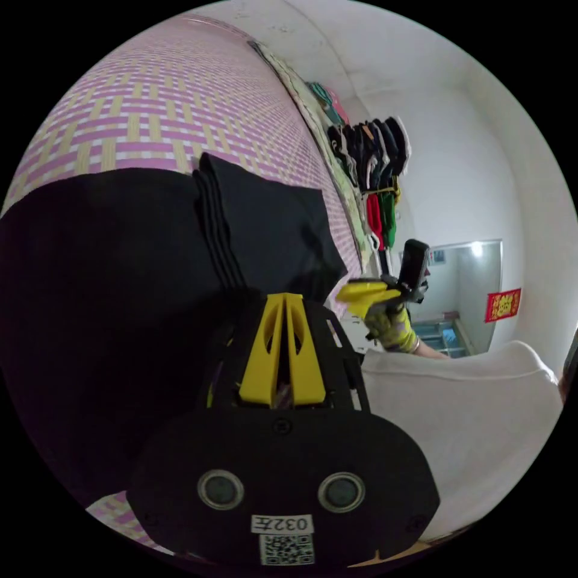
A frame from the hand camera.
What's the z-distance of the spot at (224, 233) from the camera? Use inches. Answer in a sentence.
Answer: It's about 7.4 in away.
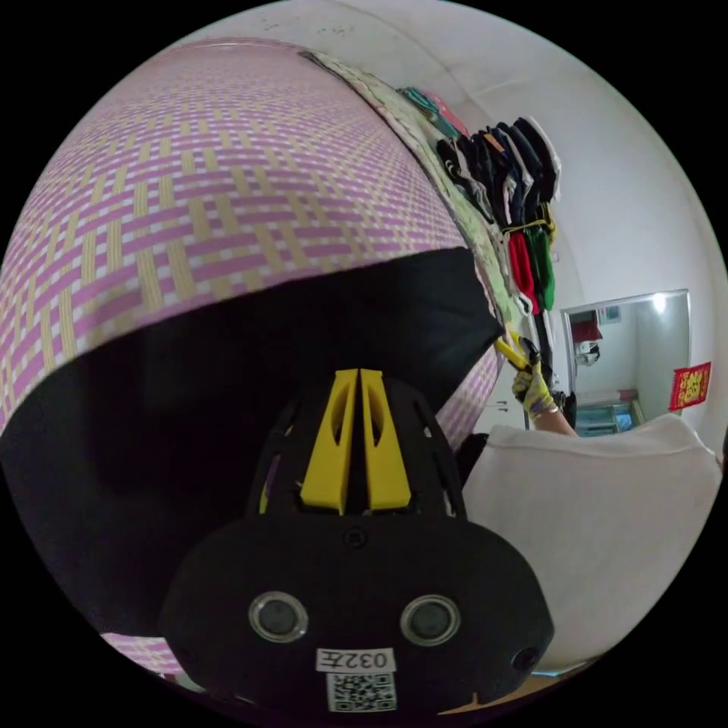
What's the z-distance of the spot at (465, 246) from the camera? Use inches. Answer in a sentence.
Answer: It's about 25.0 in away.
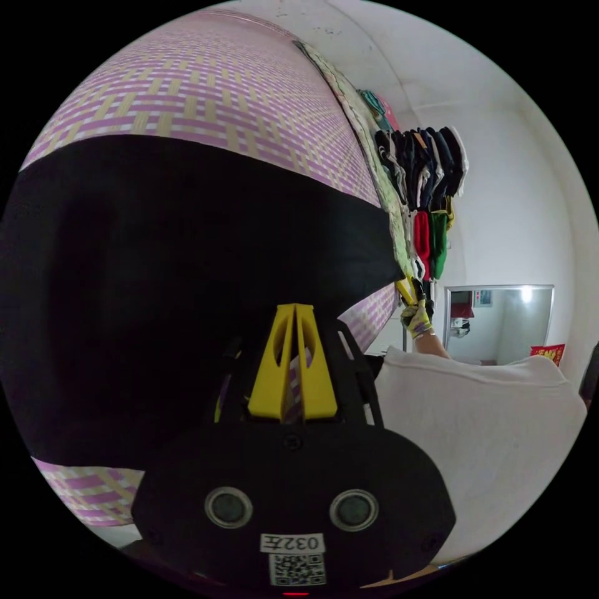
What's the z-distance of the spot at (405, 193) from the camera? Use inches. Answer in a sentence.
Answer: It's about 32.8 in away.
